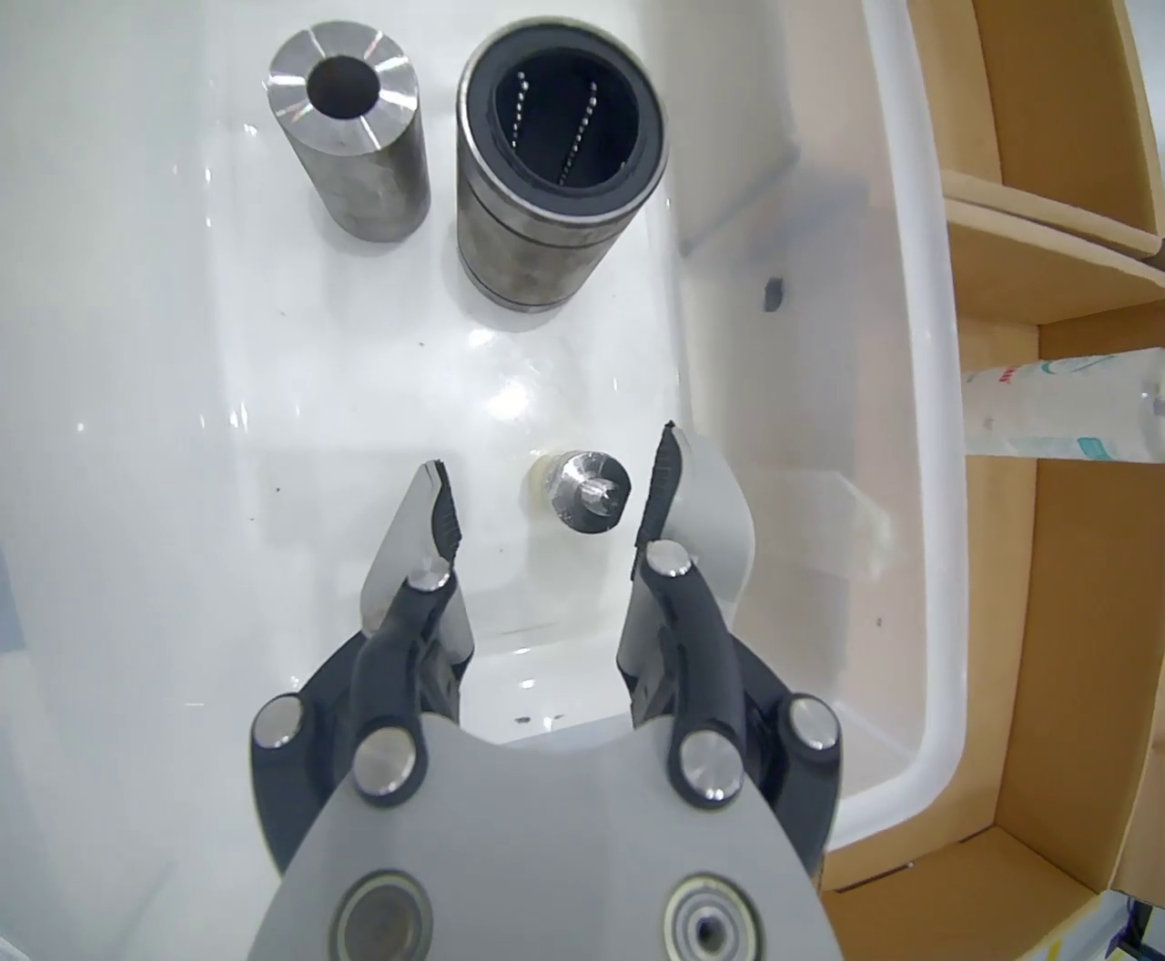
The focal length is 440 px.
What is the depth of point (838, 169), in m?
0.102
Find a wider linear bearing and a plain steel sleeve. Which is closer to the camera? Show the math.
Wider linear bearing: at (555, 166), depth ≈ 13.0 cm
Plain steel sleeve: at (349, 136), depth ≈ 10.8 cm
Compare the depths: 10.8 < 13.0
Answer: plain steel sleeve
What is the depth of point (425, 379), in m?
0.162
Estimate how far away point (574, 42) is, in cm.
9.9
